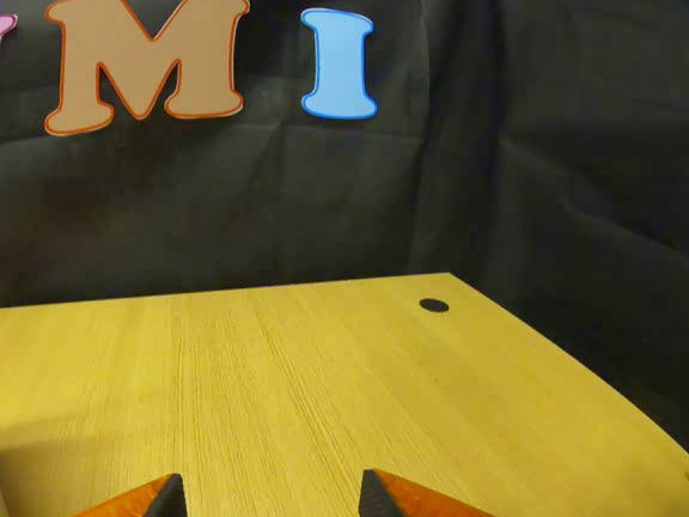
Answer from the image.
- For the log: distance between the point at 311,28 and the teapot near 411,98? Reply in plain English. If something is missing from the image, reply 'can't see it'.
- can't see it
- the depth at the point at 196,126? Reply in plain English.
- It's 564 mm away.
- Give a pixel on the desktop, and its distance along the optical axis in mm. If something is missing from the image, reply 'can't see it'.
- 281,383, 378 mm
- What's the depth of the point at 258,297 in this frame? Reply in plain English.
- 583 mm.
